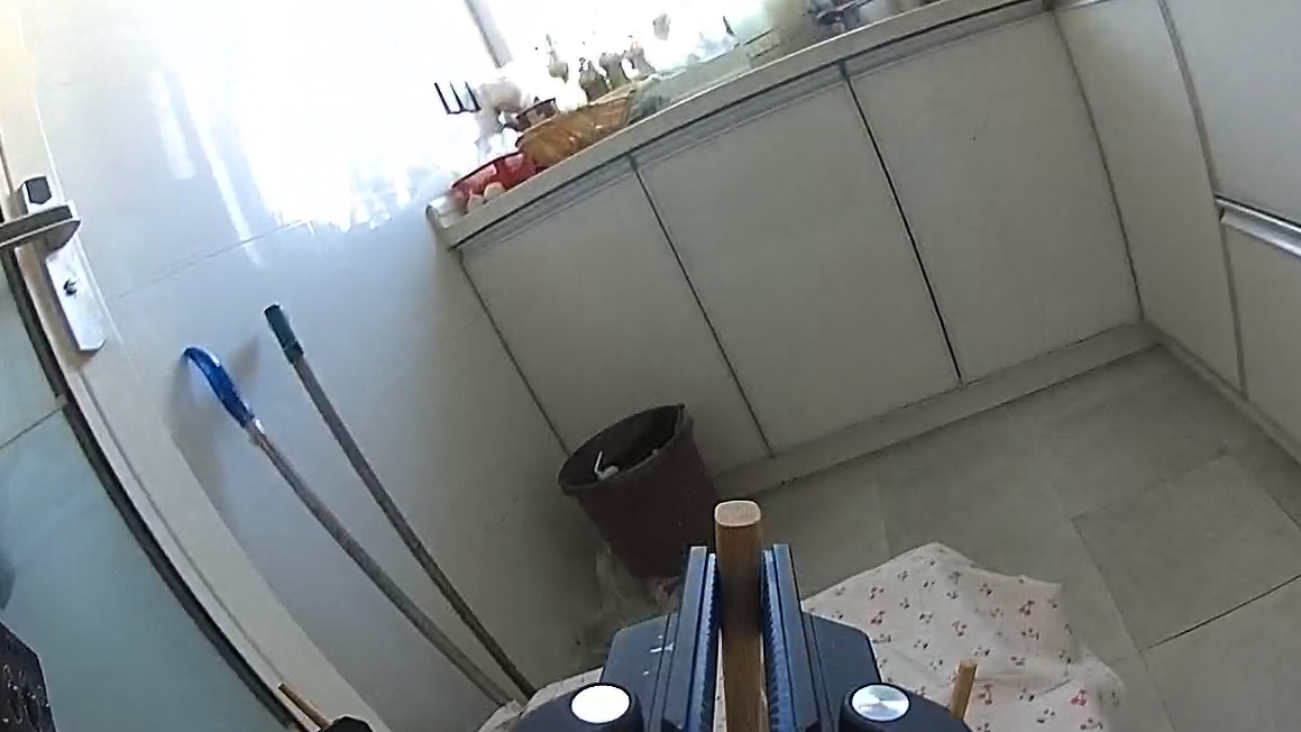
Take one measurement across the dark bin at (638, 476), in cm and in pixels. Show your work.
Physical size ≈ 22.0 cm
Edges: (601, 534), (699, 453)
Apparent size = sqrt((699 - 601)^2 + (534 - 453)^2) = 127 px
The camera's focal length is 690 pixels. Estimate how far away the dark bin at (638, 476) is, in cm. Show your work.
Depth = focal length * physical size / apparent size = 690 * 22.0 / 127 = 119.5 cm
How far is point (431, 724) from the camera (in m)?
0.784
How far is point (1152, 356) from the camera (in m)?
1.231
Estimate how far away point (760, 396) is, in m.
1.340
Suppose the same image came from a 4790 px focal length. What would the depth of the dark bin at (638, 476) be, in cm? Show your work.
Depth = focal length * physical size / apparent size = 4790 * 22.0 / 127 = 829.8 cm
